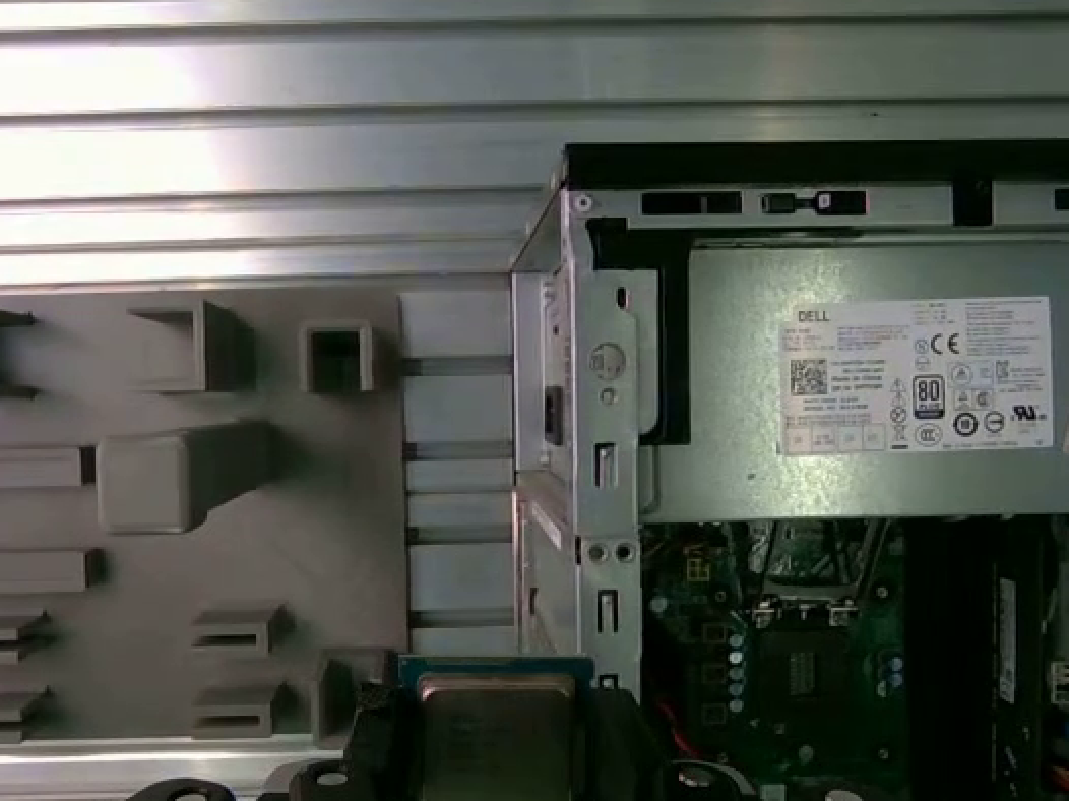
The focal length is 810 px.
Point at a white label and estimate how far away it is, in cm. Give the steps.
Pixel: (905, 377)
Opposite edges: (783, 381), (1049, 372)
Apparent size = √((1049 − 783)² + (381 − 372)²) = 266 px
True size ≈ 7.6 cm
Distance = focal length × true size / apparent size = 810 × 7.6 / 266 = 23.1 cm
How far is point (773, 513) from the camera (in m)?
0.22
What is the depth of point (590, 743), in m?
0.15
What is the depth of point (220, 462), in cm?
28.6
